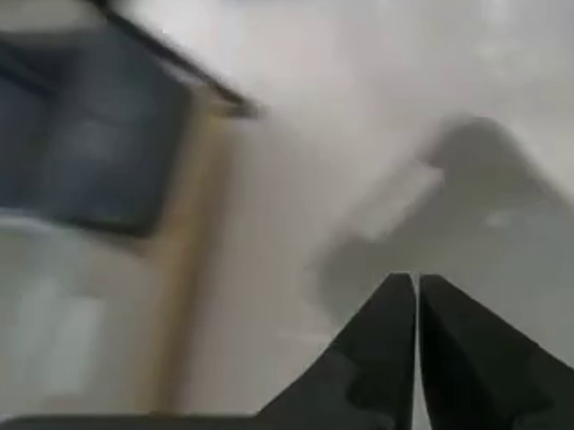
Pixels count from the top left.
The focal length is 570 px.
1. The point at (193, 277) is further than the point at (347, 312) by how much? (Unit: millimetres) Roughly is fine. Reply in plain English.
Around 79 mm, I think.
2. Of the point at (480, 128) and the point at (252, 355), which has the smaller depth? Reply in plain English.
The point at (480, 128) is nearer the lens.
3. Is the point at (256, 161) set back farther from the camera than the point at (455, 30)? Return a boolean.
true
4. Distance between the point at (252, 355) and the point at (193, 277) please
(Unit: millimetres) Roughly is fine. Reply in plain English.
About 86 mm, straight-line.
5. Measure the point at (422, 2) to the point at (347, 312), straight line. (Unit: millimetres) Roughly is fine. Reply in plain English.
roughly 237 mm
